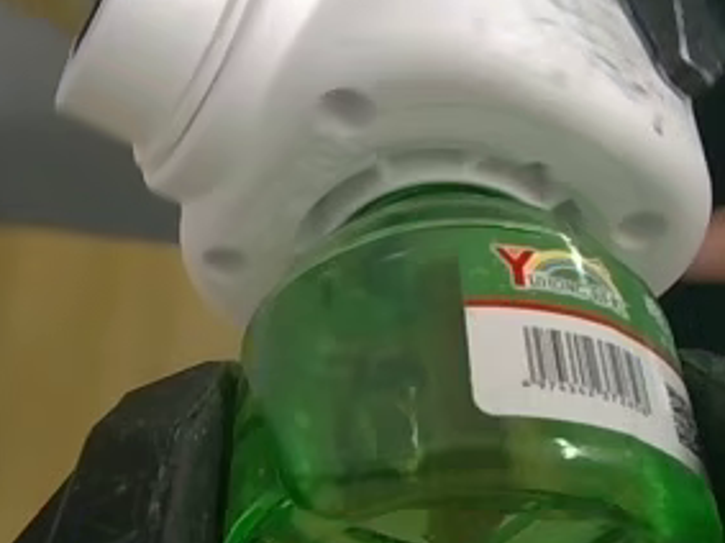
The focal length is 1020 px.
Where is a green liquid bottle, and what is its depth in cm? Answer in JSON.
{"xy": [470, 498], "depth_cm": 7.3}
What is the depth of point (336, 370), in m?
0.080
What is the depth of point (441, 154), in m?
0.094
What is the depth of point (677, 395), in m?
0.083
